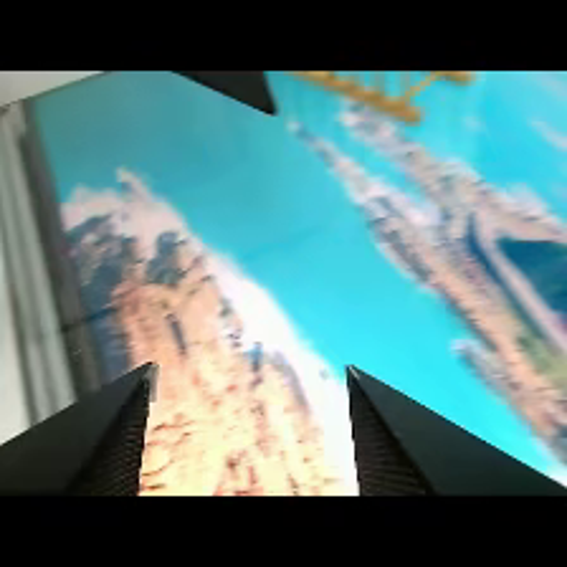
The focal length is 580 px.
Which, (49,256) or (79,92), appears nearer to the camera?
(49,256)

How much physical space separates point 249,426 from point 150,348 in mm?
131

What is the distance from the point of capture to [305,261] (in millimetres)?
566

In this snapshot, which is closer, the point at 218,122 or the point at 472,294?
the point at 472,294

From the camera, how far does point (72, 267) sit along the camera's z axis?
25.00 inches

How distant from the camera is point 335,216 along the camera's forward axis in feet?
1.971

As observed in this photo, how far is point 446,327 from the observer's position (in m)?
0.485

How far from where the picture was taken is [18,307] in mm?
614

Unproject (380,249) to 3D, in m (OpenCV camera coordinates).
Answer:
(0.130, -0.063, 0.558)

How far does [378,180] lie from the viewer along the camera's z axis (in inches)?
24.56

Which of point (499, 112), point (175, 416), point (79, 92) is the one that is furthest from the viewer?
point (79, 92)

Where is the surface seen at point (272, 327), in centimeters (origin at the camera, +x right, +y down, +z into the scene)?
(2.3, 1.2, 52.0)

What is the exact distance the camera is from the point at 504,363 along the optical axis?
0.454m

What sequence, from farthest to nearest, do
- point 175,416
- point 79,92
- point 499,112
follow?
point 79,92
point 499,112
point 175,416

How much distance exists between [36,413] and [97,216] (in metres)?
0.262

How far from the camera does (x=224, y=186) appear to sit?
0.672m

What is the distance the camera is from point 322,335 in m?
0.503

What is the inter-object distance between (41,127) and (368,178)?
49.9 centimetres

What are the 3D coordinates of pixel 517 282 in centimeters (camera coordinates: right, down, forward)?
(23.4, -2.8, 50.2)

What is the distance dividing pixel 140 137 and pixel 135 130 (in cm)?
2.6

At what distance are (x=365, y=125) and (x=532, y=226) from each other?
0.246 metres

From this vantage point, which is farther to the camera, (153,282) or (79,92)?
(79,92)

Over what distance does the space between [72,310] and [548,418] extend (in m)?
0.440
